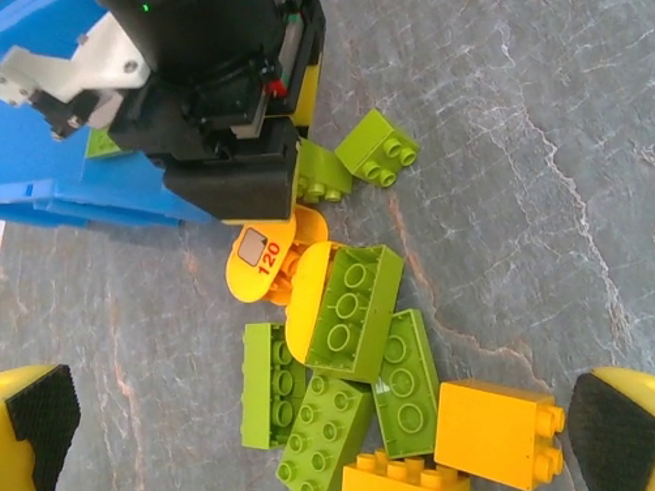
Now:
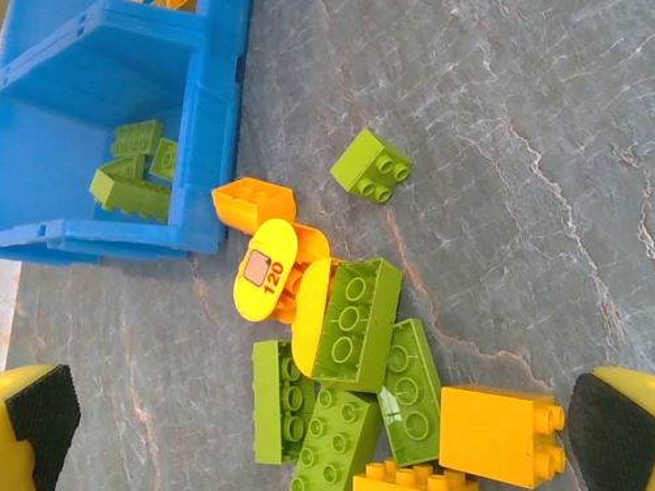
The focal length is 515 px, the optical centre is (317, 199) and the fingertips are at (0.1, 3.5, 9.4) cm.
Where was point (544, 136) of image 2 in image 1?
[562, 128]
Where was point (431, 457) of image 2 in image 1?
[424, 451]
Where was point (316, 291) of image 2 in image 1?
[313, 275]
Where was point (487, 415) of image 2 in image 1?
[487, 414]
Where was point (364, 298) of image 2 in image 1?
[364, 285]
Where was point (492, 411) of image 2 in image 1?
[493, 411]
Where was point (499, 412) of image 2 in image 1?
[499, 411]
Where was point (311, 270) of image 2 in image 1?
[309, 253]
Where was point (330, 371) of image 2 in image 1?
[325, 359]
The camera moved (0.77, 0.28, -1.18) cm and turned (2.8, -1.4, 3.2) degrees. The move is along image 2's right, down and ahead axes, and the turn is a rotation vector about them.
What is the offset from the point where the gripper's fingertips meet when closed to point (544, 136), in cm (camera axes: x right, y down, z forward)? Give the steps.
Match in image 1: (562, 128)
Lens distortion: small
Corrected for the turn = (562, 128) rotated by (-2.8, 1.4, -3.2) degrees = (572, 139)
Parallax in x = 572 - 544 = 28 px
Pixels from centre = 572 - 317 = 255 px
Depth = (focal length * move right - pixels from centre * move ahead) / parallax = (515 * 0.77 - 255 * (-1.18)) / 28 = (396.55 - (-300.9)) / 28 = 697.45 / 28 = 24.9 cm
Right of the camera = (x - centre x) * depth / focal length = (544 - 317) * 24.9 / 515 = 11.0 cm
Down from the camera = (y - centre y) * depth / focal length = (136 - 199) * 24.9 / 515 = -3.0 cm
From the fingertips = (right, down, depth) - fingertips = (11.0, -3.0, 24.9) - (0.1, 3.5, 9.4) = (10.9, -6.5, 15.5) cm
Between the fingers? no
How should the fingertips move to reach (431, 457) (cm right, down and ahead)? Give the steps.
Match in image 1: (424, 451)
Lens distortion: small
Corrected for the turn = (424, 451) rotated by (-2.8, 1.4, -3.2) degrees = (455, 478)
Parallax in x = 455 - 431 = 24 px
Pixels from centre = 455 - 317 = 138 px
Depth = (focal length * move right - pixels from centre * move ahead) / parallax = (515 * 0.77 - 138 * (-1.18)) / 24 = (396.55 - (-162.84)) / 24 = 559.39 / 24 = 23.3 cm
Right of the camera = (x - centre x) * depth / focal length = (431 - 317) * 23.3 / 515 = 5.2 cm
Down from the camera = (y - centre y) * depth / focal length = (457 - 199) * 23.3 / 515 = 11.7 cm
From the fingertips = (right, down, depth) - fingertips = (5.2, 11.7, 23.3) - (0.1, 3.5, 9.4) = (5.1, 8.2, 13.9) cm
Between the fingers? no
